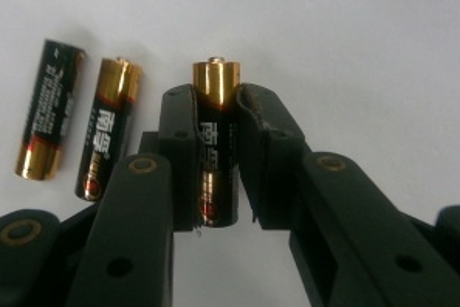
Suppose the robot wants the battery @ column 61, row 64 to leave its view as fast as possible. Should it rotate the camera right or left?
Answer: Right.
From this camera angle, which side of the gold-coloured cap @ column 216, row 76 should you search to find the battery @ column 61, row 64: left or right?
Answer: Left.
